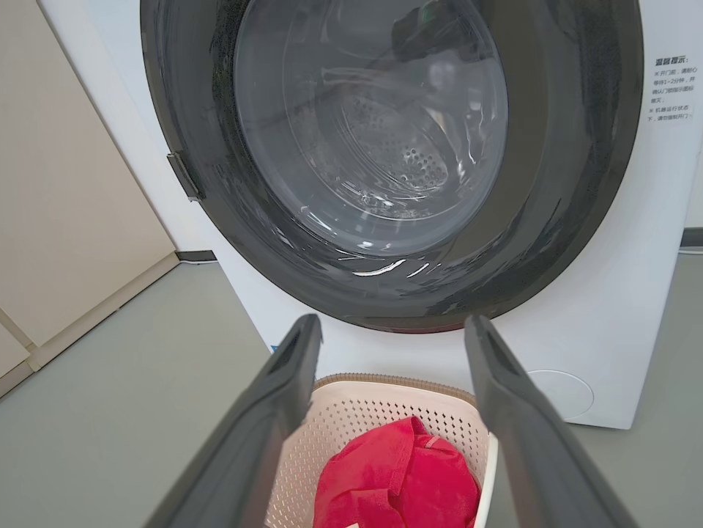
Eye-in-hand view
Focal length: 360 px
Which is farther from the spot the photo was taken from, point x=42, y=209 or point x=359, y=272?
point x=42, y=209
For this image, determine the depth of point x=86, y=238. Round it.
about 1.17 meters
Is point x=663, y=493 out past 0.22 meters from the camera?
yes
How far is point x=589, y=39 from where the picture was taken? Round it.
about 0.22 meters
